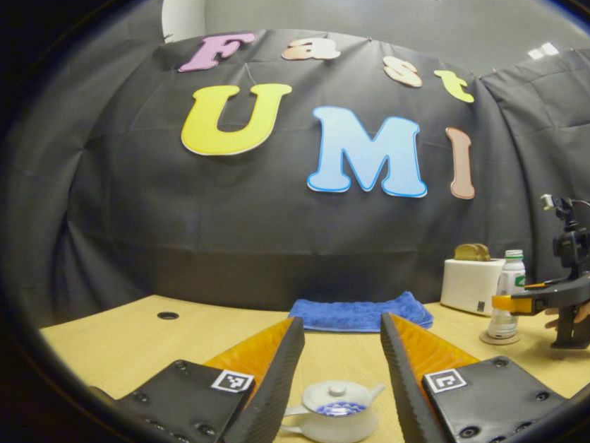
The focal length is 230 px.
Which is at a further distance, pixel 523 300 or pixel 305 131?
pixel 305 131

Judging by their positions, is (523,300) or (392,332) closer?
(392,332)

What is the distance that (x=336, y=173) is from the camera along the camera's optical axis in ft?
2.08

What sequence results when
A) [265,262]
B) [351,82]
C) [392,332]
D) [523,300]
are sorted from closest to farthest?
[392,332] → [523,300] → [265,262] → [351,82]

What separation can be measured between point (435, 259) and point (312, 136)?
59.7 cm

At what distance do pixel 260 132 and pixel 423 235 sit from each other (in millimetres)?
628

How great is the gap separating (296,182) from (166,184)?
1.336ft

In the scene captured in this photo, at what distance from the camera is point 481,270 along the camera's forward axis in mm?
427

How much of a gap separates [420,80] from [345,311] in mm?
1102

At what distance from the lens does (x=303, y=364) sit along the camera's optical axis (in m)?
0.31

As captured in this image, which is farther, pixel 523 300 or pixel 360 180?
pixel 360 180

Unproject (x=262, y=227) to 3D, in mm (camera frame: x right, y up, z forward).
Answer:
(-90, -19, 611)

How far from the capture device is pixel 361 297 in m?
0.60

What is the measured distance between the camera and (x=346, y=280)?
23.79 inches

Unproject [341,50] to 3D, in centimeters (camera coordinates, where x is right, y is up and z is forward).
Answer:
(15.8, 88.8, 73.1)

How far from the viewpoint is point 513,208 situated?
0.59m

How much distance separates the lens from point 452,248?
2.027 ft

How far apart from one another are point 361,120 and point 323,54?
1.506 ft

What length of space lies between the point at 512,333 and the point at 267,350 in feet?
1.57

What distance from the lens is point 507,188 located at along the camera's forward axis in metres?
0.61

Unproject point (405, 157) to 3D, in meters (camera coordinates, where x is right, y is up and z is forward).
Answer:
(0.355, 0.245, 0.650)

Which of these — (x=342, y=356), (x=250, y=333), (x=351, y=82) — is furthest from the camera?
(x=351, y=82)

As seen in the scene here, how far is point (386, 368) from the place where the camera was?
27.3cm
